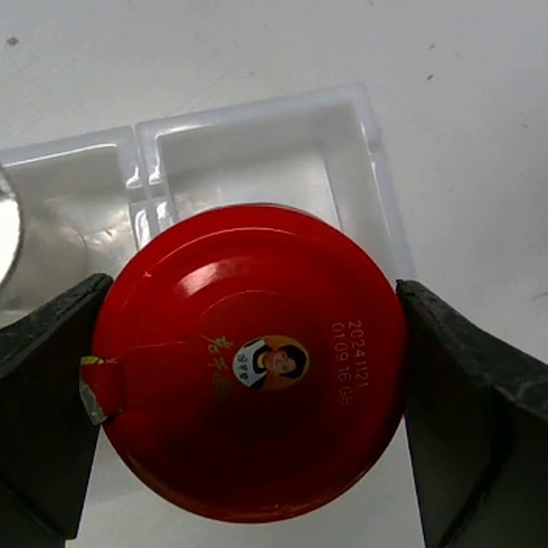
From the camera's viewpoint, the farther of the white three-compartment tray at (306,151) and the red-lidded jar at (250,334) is the white three-compartment tray.
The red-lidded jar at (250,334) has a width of 61mm.
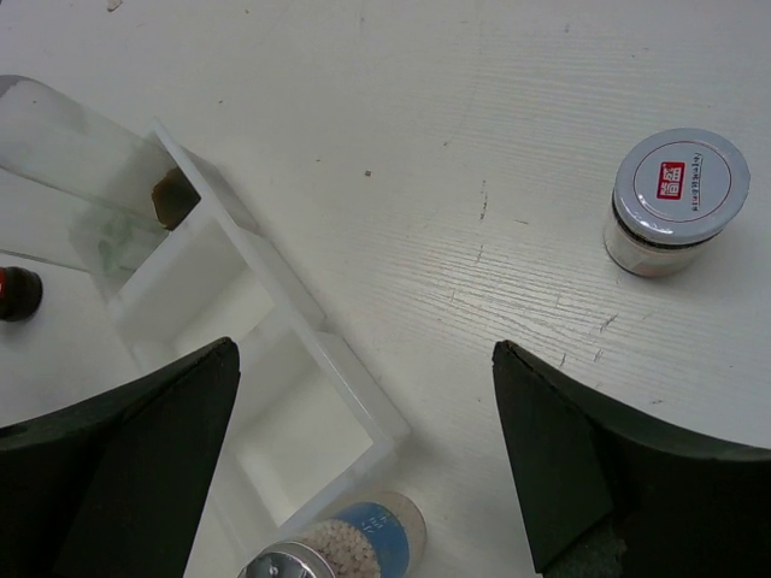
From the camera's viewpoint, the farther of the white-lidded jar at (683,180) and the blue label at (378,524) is the blue label.
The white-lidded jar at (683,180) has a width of 60mm.
